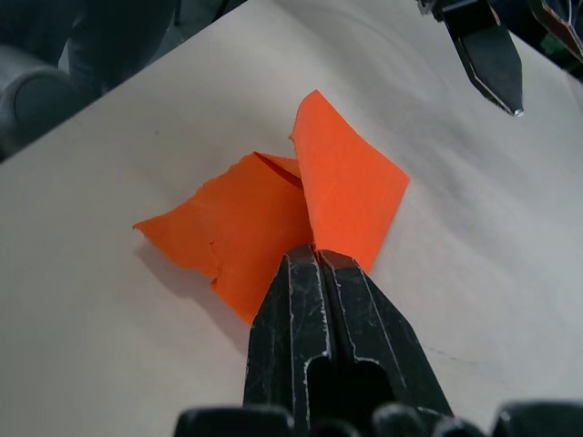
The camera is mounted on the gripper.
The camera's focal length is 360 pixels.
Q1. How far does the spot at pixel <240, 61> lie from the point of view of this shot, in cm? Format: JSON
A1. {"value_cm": 19.9}

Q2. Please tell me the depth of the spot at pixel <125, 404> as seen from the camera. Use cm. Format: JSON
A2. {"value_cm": 9.7}

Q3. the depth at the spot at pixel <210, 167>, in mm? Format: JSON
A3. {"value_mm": 152}

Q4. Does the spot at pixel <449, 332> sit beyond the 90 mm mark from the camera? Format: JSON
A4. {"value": true}

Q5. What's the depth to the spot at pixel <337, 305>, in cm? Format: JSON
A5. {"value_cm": 6.7}

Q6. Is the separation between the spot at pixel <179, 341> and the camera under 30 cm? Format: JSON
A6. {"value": true}

